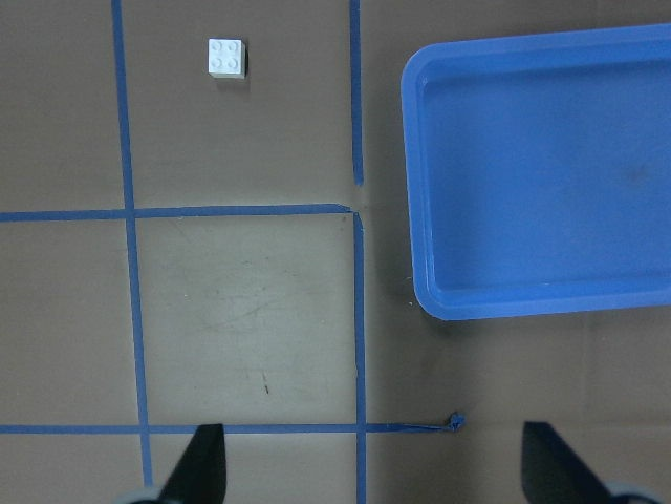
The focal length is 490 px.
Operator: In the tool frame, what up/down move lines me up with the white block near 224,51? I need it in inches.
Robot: 8.6 up
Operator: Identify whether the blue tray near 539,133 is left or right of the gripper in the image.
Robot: right
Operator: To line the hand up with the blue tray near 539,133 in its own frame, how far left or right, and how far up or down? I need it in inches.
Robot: 7.4 right; 5.5 up
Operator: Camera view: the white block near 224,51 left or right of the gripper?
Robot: left
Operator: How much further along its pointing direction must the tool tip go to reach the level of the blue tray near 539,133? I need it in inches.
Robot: 13.8
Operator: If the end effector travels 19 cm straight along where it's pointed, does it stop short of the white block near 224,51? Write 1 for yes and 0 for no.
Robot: 1
